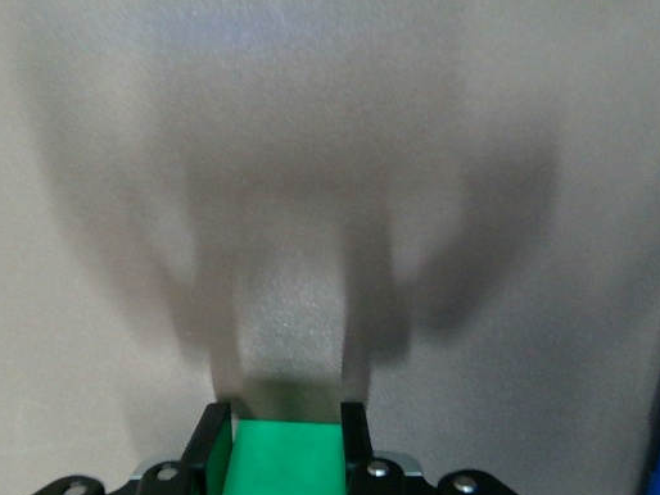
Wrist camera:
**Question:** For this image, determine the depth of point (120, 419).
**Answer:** 16.8cm

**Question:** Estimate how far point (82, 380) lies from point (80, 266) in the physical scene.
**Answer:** 4.2cm

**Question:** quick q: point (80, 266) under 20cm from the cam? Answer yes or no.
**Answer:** yes

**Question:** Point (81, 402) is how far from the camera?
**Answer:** 16.5cm

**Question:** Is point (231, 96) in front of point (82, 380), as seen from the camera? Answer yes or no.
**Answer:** yes

